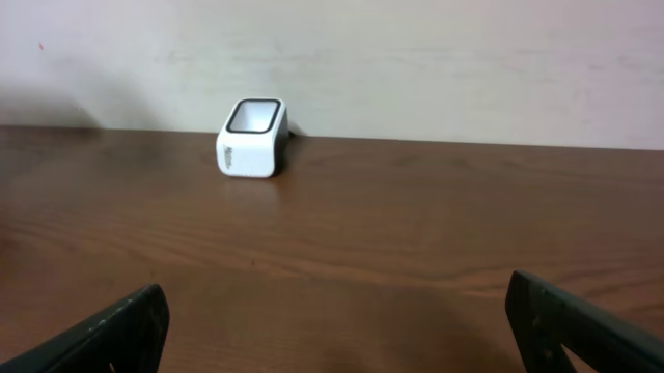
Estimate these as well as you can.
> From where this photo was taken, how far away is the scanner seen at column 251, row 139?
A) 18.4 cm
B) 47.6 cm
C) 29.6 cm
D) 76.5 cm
B
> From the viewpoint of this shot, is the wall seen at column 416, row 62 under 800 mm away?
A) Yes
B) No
A
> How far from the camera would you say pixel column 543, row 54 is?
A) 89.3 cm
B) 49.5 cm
B
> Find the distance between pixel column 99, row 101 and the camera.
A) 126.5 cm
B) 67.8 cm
B
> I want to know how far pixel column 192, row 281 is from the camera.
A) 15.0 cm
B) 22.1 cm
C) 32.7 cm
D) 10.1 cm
C
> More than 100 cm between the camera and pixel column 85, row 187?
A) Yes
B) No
B
